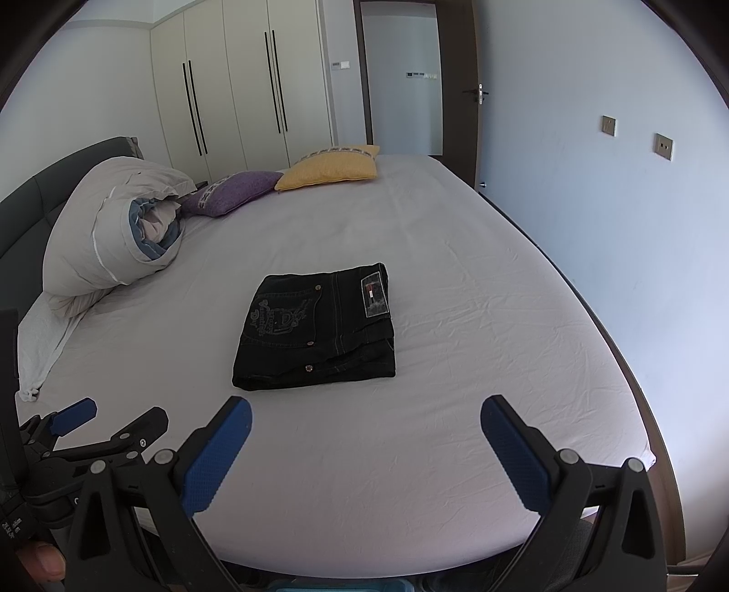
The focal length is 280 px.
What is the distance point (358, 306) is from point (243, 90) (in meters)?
2.226

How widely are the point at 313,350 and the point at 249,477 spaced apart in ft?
0.613

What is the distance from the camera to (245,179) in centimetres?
100.8

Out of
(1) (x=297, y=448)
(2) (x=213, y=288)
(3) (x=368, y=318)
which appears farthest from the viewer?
(2) (x=213, y=288)

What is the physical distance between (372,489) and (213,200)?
112.6 centimetres

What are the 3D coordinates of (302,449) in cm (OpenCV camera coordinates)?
(-7.2, 15.8, 29.2)

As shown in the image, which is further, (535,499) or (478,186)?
(478,186)

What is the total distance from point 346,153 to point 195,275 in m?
0.789

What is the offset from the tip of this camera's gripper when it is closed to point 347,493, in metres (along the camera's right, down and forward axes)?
(-0.019, 0.154, 0.121)

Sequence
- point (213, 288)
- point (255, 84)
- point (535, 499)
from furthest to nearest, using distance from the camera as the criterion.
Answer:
point (255, 84) > point (213, 288) > point (535, 499)

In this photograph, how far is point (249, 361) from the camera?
1.192 feet

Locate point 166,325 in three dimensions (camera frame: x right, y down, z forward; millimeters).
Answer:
(-445, 29, 514)

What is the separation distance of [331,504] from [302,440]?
0.086 m

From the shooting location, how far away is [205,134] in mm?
1681

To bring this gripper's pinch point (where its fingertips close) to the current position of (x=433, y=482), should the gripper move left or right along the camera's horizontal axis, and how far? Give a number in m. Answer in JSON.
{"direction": "right", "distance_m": 0.071}

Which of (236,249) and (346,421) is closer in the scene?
(346,421)

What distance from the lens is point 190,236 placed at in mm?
872

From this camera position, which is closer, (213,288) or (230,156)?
(213,288)

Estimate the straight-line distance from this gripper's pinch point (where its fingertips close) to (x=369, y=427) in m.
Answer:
0.205

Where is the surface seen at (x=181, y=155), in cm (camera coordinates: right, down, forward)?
(-156.4, -134.8, 173.3)

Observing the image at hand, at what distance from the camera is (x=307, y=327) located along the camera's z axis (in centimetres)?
40.6

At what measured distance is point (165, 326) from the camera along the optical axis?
51.4 centimetres

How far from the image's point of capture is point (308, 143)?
1.957m

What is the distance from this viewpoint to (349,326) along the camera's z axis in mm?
400

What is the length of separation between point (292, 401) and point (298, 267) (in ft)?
1.069

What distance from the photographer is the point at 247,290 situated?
56.5 cm

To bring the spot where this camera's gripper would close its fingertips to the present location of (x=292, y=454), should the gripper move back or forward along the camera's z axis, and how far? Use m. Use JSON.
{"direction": "forward", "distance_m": 0.158}
